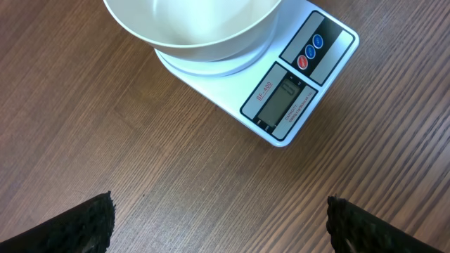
claw tip to the scale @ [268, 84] distance = 171 mm.
